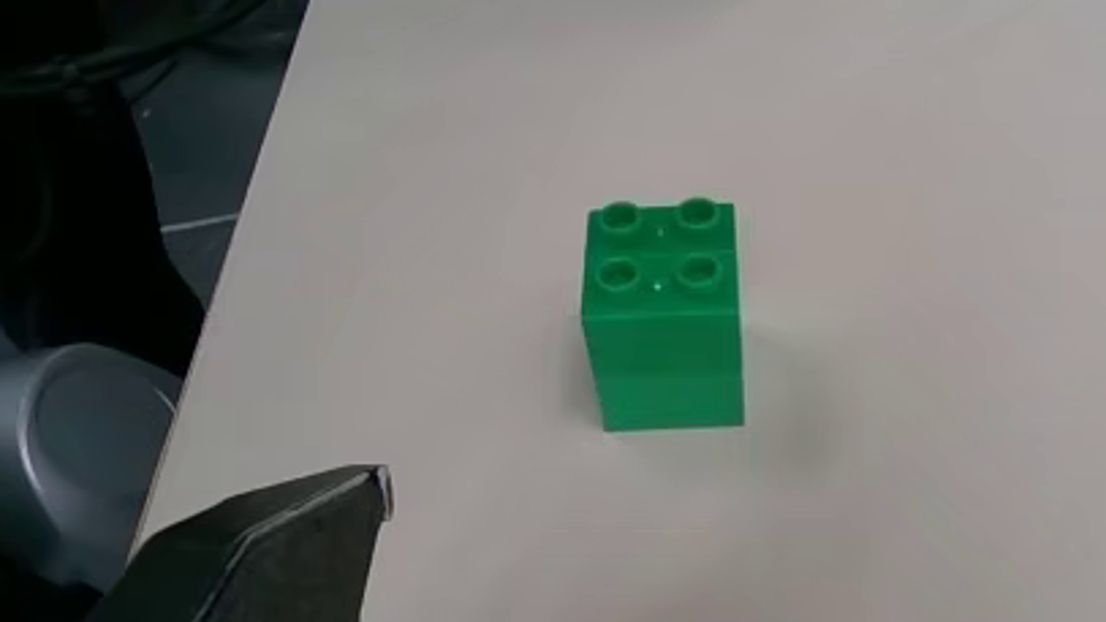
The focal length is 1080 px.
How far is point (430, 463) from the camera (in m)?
0.220
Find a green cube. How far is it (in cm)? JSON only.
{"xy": [661, 305], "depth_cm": 19.1}
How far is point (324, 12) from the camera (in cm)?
33.1
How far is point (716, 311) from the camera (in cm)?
19.0
